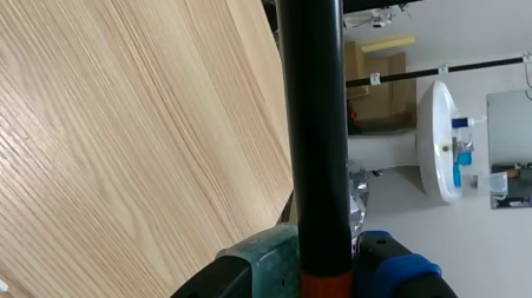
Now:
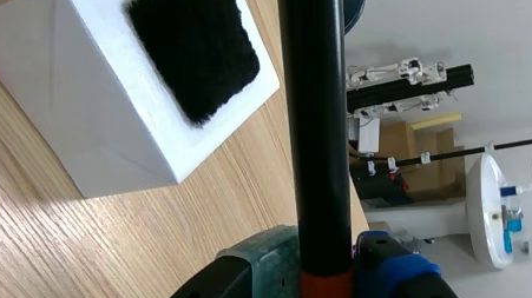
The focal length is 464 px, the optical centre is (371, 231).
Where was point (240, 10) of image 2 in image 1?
out of view
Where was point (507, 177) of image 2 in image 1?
[460, 107]
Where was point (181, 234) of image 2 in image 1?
[2, 69]
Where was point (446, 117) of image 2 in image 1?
[399, 39]
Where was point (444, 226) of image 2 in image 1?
[392, 158]
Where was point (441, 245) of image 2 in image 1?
[390, 178]
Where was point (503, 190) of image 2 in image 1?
[454, 121]
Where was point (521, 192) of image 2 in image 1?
[473, 124]
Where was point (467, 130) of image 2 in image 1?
[420, 56]
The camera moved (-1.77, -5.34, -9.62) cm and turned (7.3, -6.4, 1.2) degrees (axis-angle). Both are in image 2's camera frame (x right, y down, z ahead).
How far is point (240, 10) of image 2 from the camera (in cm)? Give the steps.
Same point in image 1: out of view, so can't triangulate
Depth: about 32.3 cm
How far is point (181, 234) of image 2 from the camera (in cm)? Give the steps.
Same point in image 1: (2, 69)
Lens distortion: too large to triangulate
Depth: about 37.1 cm
